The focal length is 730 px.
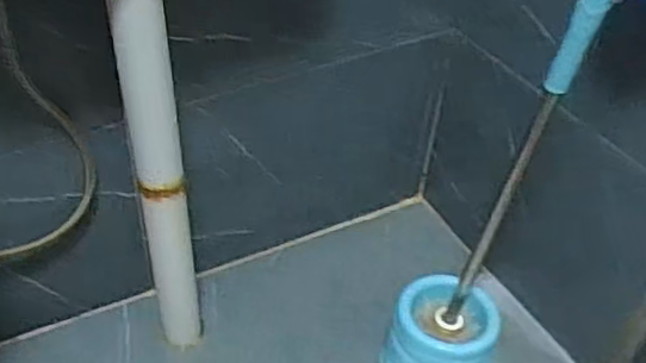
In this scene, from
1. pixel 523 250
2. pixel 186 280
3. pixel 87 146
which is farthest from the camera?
pixel 523 250

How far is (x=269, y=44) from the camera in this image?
2.732ft

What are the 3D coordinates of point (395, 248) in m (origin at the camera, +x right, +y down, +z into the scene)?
(0.099, 0.095, 1.063)

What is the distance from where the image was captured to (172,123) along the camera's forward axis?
70.2cm

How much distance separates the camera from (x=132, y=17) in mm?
607

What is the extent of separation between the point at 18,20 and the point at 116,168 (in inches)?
9.92

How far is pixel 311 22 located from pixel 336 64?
62mm

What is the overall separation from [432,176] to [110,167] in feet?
1.612

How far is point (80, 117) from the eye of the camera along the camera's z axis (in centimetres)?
72.2

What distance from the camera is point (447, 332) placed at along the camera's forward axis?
0.846 meters

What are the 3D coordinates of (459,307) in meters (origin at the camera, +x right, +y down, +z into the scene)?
(0.149, 0.142, 0.852)

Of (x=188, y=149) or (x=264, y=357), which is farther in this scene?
(x=264, y=357)

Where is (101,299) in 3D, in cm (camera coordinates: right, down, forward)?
(-27.8, 14.9, 89.0)

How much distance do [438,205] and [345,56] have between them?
1.058 ft

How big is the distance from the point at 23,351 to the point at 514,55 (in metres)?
0.694

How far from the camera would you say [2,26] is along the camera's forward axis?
0.579 m

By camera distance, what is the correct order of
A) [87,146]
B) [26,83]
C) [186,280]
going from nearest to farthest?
1. [26,83]
2. [87,146]
3. [186,280]

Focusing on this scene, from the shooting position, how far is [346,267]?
1034mm

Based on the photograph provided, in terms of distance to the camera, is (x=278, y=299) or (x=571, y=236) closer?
(x=571, y=236)

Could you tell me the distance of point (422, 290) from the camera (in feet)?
2.799

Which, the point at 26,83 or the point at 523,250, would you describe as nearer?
the point at 26,83

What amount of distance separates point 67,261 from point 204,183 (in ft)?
0.618

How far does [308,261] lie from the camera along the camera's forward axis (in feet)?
3.414
